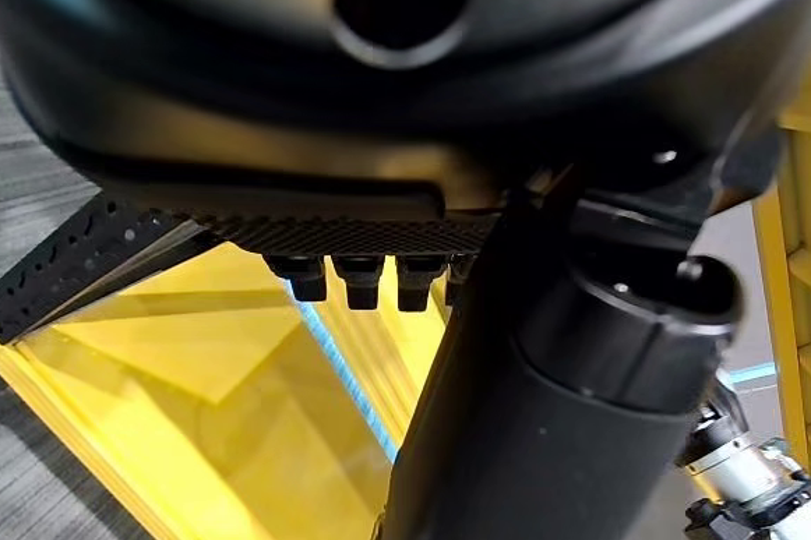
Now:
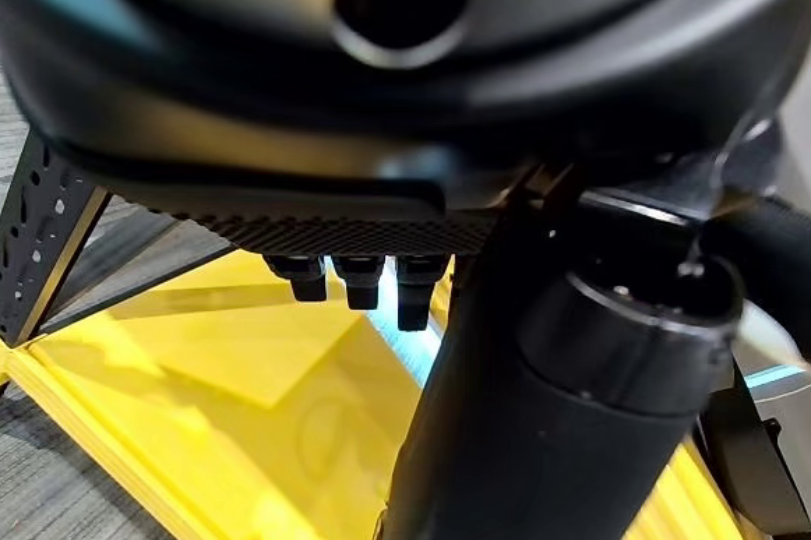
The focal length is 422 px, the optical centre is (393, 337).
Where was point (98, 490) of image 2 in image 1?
[44, 463]
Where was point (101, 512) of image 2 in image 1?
[47, 483]
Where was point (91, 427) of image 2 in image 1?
[67, 416]
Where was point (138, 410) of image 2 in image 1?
[106, 403]
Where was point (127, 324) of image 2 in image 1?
[99, 324]
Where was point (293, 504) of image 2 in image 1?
[229, 487]
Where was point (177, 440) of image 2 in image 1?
[138, 429]
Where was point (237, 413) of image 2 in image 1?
[188, 408]
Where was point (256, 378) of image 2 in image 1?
[206, 378]
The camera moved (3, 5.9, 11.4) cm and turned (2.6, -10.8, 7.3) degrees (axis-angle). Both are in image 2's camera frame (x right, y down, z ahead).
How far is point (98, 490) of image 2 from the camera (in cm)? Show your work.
Same point in image 1: (44, 463)
Lens distortion: small
With the camera's turn undone = (44, 463) rotated by (-2.6, 10.8, -7.3) degrees = (174, 502)
Shift in x = 174 - 98 = 76 px
Pixels from centre = 174 - 393 = -219 px
Depth = (focal length × move right - pixels from centre × move ahead) / shift = (422 × 3 - (-219) × 11.4) / 76 = (1266 - (-2496.6)) / 76 = 3762.6 / 76 = 49.5 cm
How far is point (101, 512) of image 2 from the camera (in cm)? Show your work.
Same point in image 1: (47, 483)
Lens distortion: small
With the camera's turn undone = (47, 483) rotated by (-2.6, 10.8, -7.3) degrees = (178, 520)
Shift in x = 178 - 101 = 77 px
Pixels from centre = 178 - 393 = -215 px
Depth = (focal length × move right - pixels from centre × move ahead) / shift = (422 × 3 - (-215) × 11.4) / 77 = (1266 - (-2451)) / 77 = 3717 / 77 = 48.3 cm
